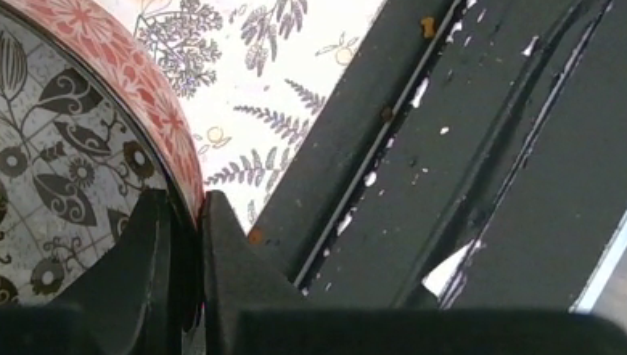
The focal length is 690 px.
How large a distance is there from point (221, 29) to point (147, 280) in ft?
0.820

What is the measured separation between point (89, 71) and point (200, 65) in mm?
215

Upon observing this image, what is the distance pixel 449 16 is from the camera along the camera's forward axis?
347 mm

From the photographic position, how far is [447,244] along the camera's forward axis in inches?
13.95

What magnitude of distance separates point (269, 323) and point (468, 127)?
0.326m

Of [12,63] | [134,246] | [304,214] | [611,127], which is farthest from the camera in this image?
[611,127]

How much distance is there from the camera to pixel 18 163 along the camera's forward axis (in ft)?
0.566

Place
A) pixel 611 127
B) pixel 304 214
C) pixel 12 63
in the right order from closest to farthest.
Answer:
pixel 12 63 → pixel 304 214 → pixel 611 127

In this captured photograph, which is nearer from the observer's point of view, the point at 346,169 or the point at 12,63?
the point at 12,63

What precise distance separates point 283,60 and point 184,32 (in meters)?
0.050

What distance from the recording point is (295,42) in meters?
0.333

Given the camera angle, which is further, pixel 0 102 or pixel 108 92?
pixel 0 102

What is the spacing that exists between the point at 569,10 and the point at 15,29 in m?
0.288

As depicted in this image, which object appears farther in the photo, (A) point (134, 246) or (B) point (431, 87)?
(B) point (431, 87)

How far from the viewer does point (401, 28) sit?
0.344 meters

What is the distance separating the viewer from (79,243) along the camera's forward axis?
177mm

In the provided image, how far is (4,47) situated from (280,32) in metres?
0.191

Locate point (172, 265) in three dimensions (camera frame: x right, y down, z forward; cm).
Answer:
(-2.1, 1.3, 10.4)

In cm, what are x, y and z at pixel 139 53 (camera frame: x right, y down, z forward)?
(-3.5, -2.5, 13.4)

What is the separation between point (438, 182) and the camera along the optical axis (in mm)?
352

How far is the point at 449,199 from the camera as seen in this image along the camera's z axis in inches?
13.91

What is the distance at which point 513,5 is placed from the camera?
352mm

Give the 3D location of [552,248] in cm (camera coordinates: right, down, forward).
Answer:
(11.4, 3.3, 36.3)
